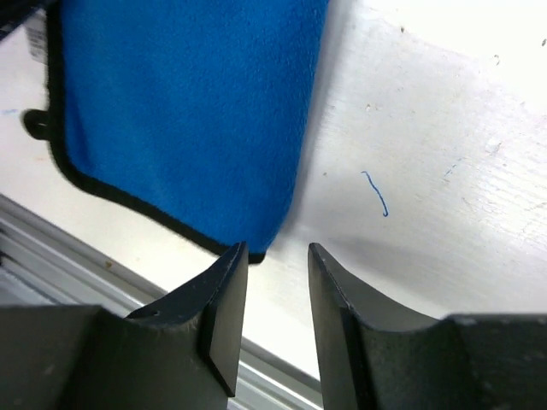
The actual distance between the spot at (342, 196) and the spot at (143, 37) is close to 4.7 in.
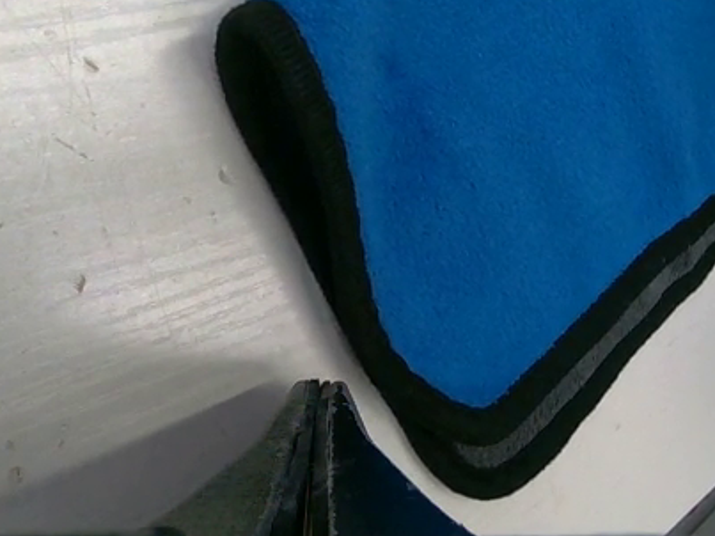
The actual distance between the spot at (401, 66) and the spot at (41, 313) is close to 3.6 in.
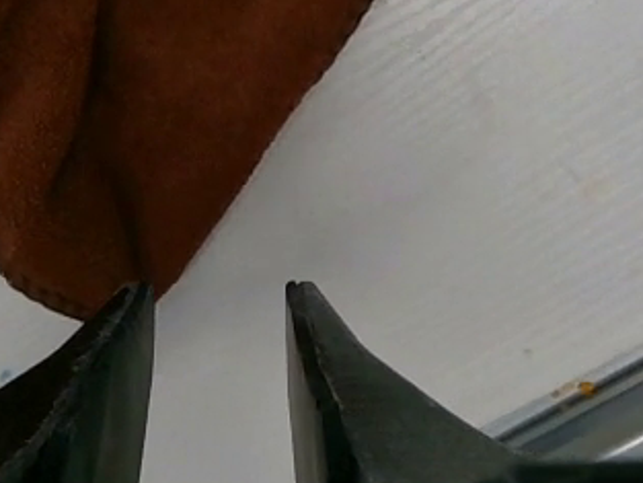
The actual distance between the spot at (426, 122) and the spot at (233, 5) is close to 2.1 in.
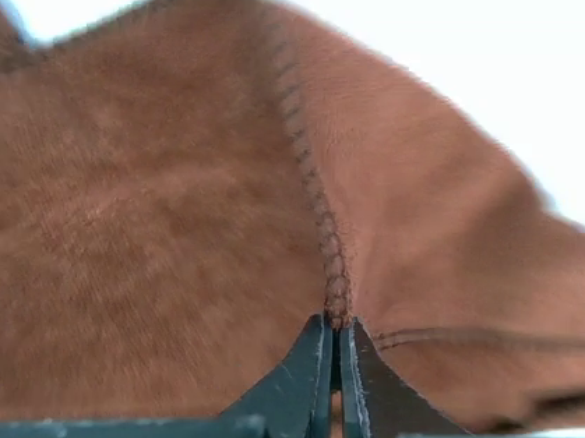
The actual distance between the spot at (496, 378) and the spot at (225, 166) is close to 4.7 in.
